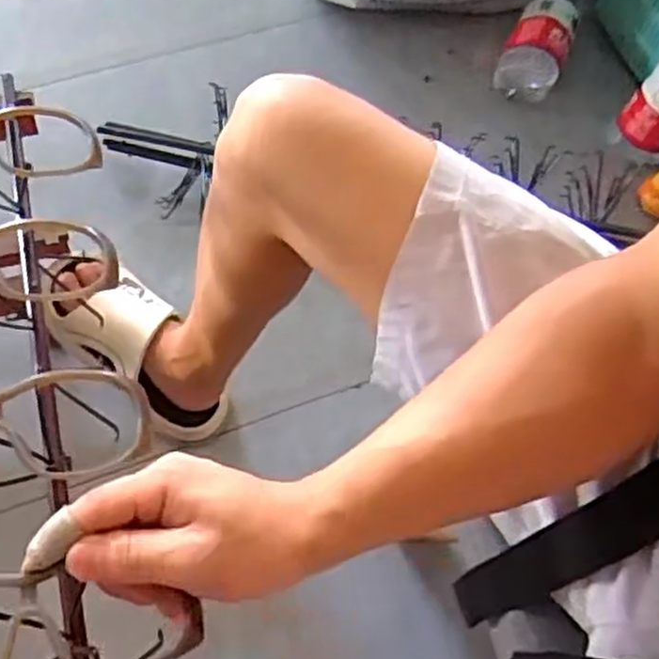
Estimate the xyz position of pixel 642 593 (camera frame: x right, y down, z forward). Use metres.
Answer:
(0.167, 0.139, 0.472)

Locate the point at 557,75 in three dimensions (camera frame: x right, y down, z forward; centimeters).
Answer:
(33.3, -37.8, 111.7)

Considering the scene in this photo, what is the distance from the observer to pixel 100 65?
3.482ft

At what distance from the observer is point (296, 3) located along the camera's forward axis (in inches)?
46.32

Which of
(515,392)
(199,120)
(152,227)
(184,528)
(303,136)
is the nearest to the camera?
(184,528)

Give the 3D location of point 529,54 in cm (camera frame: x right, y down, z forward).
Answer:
(29.5, -40.9, 111.2)

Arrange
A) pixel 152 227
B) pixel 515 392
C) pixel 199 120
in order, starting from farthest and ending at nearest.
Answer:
pixel 199 120 → pixel 152 227 → pixel 515 392

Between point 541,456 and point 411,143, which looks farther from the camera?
point 411,143

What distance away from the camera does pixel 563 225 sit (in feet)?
1.607

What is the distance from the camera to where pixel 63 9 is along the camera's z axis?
1.107 metres

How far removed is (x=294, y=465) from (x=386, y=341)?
402 mm

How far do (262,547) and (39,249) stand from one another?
514 millimetres

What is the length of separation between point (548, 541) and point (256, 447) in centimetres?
43.4

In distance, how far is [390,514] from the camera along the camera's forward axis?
395 millimetres

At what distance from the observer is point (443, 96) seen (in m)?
1.155

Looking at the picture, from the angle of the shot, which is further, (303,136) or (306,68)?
(306,68)

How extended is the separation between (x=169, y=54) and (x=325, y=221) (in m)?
0.768

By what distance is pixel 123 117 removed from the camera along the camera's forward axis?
1.096 metres

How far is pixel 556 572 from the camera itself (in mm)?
503

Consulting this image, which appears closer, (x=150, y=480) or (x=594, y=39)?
(x=150, y=480)

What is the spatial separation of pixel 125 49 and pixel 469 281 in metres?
0.810

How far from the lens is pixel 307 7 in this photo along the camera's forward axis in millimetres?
1178

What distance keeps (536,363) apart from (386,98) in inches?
32.54
